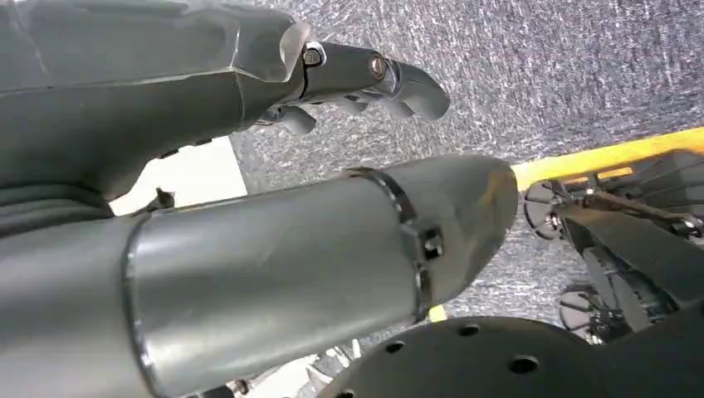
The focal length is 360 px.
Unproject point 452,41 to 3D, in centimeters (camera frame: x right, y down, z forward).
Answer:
(15.1, -23.8, 53.2)

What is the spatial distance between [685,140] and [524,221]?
0.20m

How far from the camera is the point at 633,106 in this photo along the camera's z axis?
422 millimetres

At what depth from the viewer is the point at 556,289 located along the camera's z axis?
1.763 feet

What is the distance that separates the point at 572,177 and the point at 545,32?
18.9 centimetres

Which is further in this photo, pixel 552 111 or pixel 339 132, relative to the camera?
pixel 339 132

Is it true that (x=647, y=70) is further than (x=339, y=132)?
No

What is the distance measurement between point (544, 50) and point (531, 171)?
0.523ft

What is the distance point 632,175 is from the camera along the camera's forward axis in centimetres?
42.2

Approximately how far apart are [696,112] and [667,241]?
0.25 meters

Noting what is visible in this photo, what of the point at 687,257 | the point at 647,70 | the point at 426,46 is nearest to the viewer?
the point at 687,257

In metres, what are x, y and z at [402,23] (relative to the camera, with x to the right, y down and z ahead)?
(0.081, -0.283, 0.570)

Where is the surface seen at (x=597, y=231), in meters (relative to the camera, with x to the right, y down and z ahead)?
(0.210, 0.026, 0.305)

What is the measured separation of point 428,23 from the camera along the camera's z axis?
546mm

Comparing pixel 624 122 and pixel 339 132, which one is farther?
pixel 339 132

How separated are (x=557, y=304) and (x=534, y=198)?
174mm

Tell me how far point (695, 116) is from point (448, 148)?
0.29 metres

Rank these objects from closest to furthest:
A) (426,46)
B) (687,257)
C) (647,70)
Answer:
(687,257) → (647,70) → (426,46)

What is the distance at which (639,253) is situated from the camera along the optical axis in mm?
248

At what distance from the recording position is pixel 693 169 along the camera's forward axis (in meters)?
0.39

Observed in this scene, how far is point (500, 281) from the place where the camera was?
592 mm

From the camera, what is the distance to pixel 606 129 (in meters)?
0.44

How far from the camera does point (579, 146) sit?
18.36 inches
